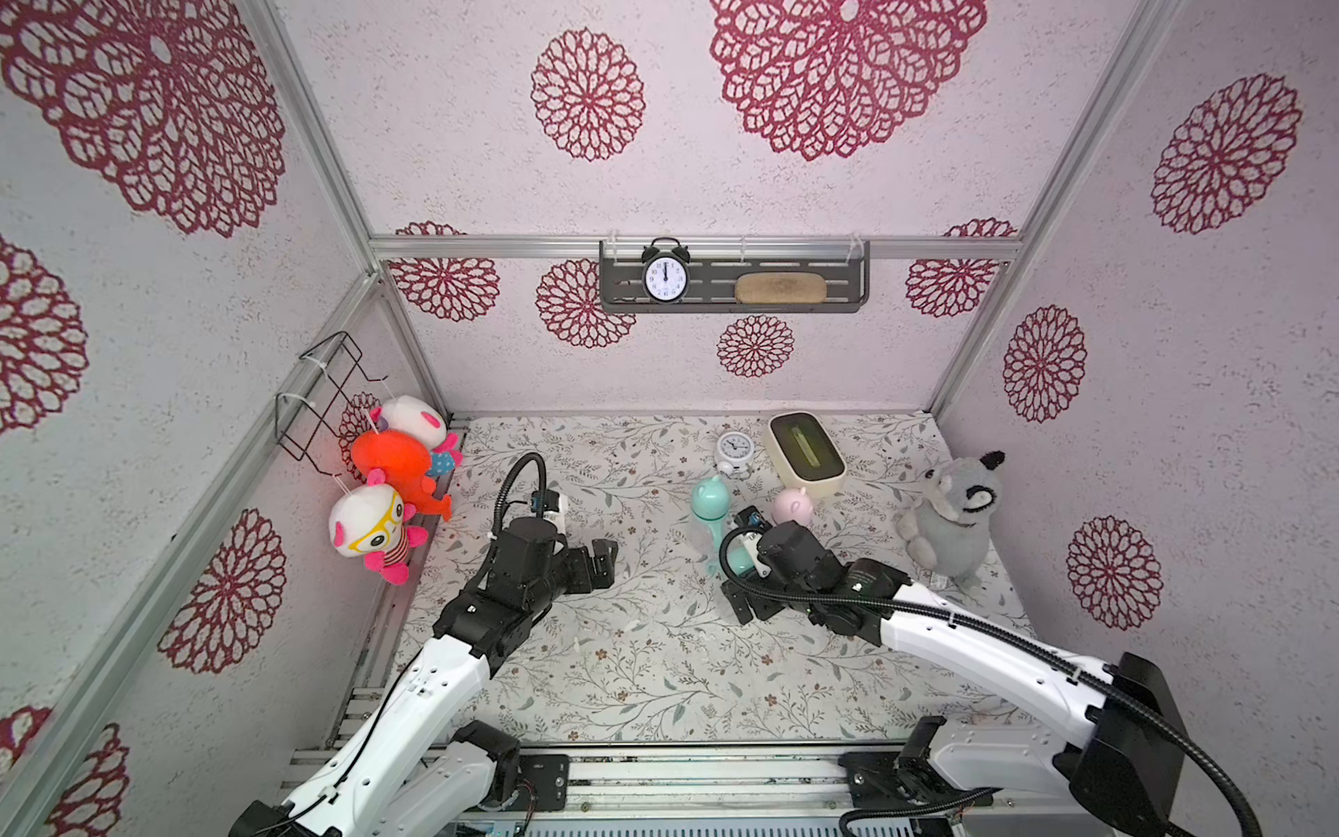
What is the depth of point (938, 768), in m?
0.628
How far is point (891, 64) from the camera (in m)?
0.754
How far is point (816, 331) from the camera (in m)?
1.120
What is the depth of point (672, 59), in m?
0.746
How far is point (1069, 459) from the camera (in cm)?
88.1
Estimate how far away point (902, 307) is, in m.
1.071
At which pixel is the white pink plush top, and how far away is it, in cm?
(399, 411), 95.7 cm
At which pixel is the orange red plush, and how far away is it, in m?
(402, 462), 0.924 m
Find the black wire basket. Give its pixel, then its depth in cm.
(312, 416), 77.0 cm
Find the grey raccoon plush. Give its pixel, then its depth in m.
(957, 520), 0.875 m
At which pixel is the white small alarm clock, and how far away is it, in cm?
(735, 448), 112.8 cm
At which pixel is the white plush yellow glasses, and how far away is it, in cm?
(368, 522), 80.9 cm
